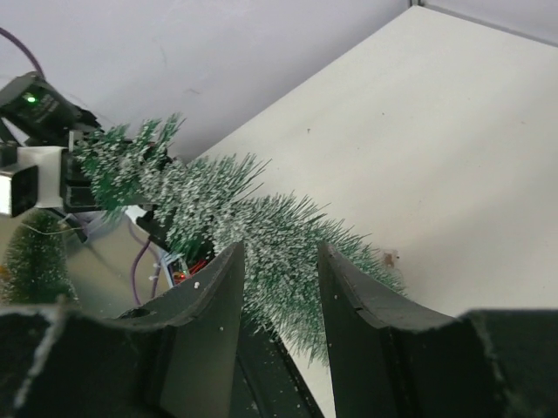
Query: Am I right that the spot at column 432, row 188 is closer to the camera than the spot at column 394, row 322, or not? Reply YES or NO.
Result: NO
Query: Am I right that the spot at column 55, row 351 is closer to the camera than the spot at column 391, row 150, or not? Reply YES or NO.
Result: YES
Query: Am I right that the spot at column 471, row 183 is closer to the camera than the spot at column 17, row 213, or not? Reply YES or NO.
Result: NO
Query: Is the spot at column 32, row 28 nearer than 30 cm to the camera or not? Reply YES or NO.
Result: NO
